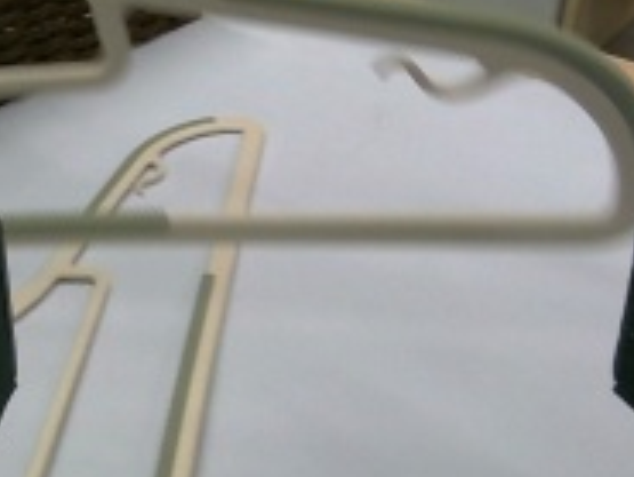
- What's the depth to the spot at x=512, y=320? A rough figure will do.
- Along the camera's viewing axis, the spot at x=512, y=320 is 32 centimetres out.
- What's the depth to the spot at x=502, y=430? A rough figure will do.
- Along the camera's viewing axis, the spot at x=502, y=430 is 28 centimetres out.
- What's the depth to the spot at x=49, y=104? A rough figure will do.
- Along the camera's viewing axis, the spot at x=49, y=104 is 46 centimetres out.
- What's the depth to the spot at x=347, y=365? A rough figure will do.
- Along the camera's viewing axis, the spot at x=347, y=365 is 31 centimetres out.
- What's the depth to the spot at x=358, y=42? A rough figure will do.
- Along the camera's viewing axis, the spot at x=358, y=42 is 51 centimetres out.
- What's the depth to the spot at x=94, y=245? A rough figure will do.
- Along the camera's viewing axis, the spot at x=94, y=245 is 36 centimetres out.
